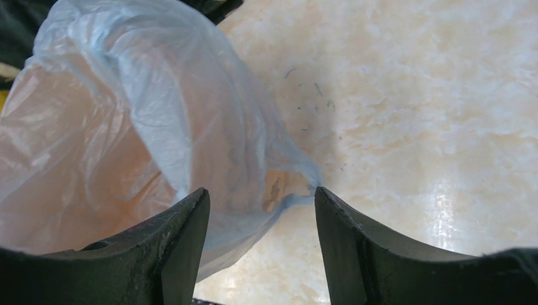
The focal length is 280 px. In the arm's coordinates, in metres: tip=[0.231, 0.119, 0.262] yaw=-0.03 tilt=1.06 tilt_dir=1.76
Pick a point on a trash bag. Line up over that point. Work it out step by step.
Trash bag: at (141, 121)
Where the gripper would land: (331, 193)
Error right in the image ≈ -0.087 m
Error up in the image ≈ 0.047 m
Image right, in the arm's axes = (cos(yaw), sin(yaw)) = (cos(-0.03), sin(-0.03)) = (1.000, -0.030)
Image up, in the arm's axes = (-sin(yaw), cos(yaw)) = (0.030, 1.000)
Move = error right × image right + error up × image up = -0.087 × (1.000, -0.030) + 0.047 × (0.030, 1.000) = (-0.086, 0.050) m
Target = tip + move = (0.231, 0.119) + (-0.086, 0.050) = (0.145, 0.169) m
Length of the move = √((-0.086)² + 0.050²) = 0.099 m
Lined up already (within 0.02 m)? 0.099 ≥ 0.02, so no
